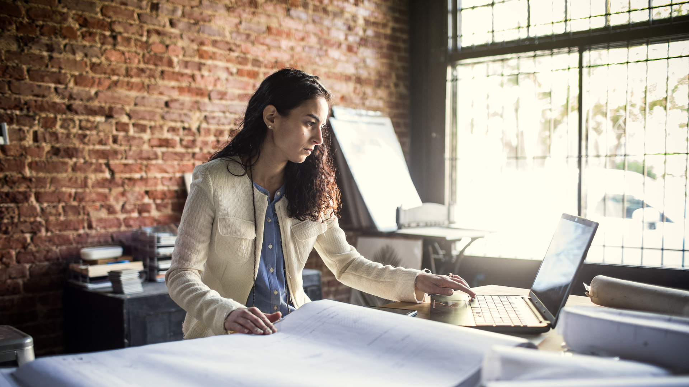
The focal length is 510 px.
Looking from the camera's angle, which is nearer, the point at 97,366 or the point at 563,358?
the point at 563,358

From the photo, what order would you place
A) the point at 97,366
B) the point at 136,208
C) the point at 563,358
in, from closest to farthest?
the point at 563,358, the point at 97,366, the point at 136,208

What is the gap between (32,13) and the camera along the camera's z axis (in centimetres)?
260

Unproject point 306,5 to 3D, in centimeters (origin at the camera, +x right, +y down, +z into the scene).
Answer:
(-30, -148, 404)

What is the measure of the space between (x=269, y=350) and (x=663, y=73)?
3.83m

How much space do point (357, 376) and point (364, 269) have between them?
3.12 ft

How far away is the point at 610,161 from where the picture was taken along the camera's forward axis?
3.89 meters

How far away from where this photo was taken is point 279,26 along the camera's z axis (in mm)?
3822

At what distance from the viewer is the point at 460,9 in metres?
4.61

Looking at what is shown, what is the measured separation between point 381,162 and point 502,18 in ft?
5.42

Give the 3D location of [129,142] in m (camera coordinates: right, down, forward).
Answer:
(-1.24, -0.30, 2.97)

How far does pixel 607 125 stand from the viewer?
12.8 ft

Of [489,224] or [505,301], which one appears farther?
[489,224]

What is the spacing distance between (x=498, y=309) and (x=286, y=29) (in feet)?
10.0

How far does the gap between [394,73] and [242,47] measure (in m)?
1.68

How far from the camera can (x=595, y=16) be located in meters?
3.95

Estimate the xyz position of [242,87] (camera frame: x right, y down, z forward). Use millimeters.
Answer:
(-705, -738, 3559)

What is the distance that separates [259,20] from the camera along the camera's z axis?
3.69m

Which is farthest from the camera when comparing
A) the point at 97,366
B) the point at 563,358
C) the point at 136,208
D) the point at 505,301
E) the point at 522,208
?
the point at 522,208

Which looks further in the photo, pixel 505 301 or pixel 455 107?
pixel 455 107

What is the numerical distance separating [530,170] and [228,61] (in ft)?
8.38

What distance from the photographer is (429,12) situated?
4711mm

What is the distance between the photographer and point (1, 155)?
2.53 metres
